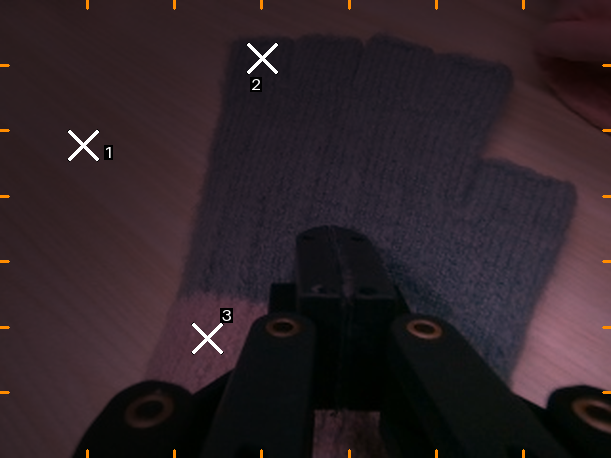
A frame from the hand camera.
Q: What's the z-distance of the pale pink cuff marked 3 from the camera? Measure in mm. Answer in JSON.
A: {"result_mm": 94}
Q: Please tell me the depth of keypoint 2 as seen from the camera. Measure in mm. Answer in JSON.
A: {"result_mm": 147}
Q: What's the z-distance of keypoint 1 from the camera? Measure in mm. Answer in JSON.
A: {"result_mm": 145}
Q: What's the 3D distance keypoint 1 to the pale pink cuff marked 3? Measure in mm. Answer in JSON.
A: {"result_mm": 94}
